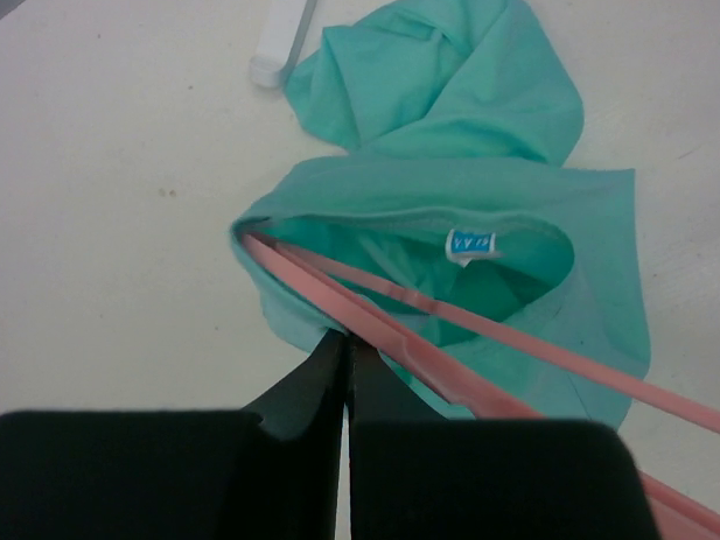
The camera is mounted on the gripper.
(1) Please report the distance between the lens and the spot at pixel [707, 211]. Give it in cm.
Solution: 34.0 cm
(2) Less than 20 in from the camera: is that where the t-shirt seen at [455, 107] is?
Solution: yep
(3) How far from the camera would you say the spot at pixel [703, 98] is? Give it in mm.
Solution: 338 mm
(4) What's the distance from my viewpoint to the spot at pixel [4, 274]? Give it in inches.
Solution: 18.8 in
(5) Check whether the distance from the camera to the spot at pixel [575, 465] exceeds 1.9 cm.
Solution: yep
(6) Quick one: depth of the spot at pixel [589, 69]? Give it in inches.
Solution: 13.9 in
